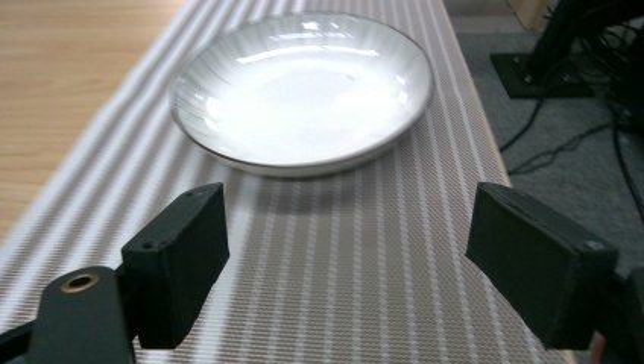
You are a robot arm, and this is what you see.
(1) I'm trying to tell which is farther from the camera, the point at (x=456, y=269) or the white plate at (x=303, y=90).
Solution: the white plate at (x=303, y=90)
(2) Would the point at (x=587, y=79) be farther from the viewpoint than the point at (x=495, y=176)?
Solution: yes
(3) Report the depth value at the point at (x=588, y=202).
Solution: 942 millimetres
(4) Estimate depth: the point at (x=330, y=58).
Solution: 281 millimetres
